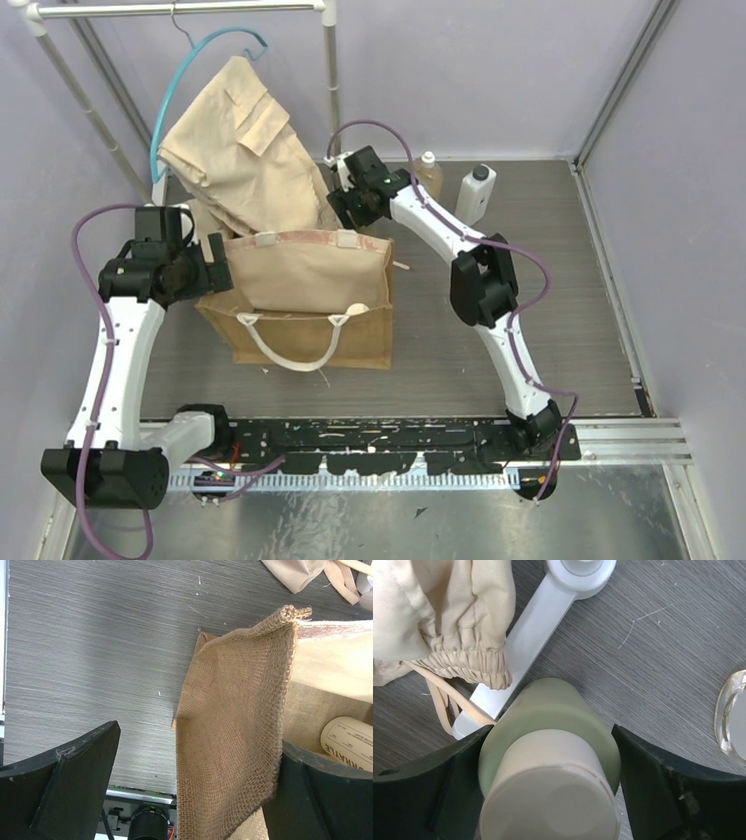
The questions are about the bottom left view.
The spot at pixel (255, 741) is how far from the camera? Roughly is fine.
~11 cm
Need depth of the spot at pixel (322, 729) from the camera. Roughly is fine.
~37 cm
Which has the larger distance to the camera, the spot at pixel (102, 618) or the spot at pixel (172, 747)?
The spot at pixel (172, 747)
